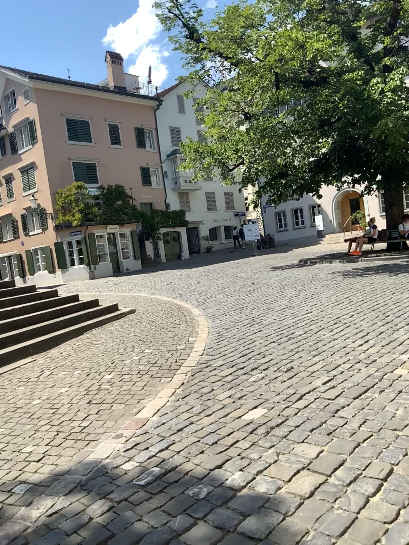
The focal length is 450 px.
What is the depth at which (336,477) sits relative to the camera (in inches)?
93.0

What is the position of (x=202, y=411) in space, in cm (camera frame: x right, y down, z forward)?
(-2, 109, 353)

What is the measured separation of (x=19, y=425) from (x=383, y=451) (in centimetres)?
270

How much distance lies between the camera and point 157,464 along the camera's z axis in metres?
2.78

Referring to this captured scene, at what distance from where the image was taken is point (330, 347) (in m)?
4.71

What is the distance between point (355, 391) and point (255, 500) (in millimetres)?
1524

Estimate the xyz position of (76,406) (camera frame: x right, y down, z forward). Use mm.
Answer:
(-1118, 1180, 3945)

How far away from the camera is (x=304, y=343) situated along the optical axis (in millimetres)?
4992

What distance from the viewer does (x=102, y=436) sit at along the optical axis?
10.9ft

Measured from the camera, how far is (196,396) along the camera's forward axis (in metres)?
3.89

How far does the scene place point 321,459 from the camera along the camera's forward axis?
256cm

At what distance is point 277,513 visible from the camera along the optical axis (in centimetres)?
214

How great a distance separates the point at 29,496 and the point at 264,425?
151 cm

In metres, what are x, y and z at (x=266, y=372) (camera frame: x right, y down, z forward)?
(0.56, 0.94, 4.20)

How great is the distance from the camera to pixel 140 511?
2301 millimetres

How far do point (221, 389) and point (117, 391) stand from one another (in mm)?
1003
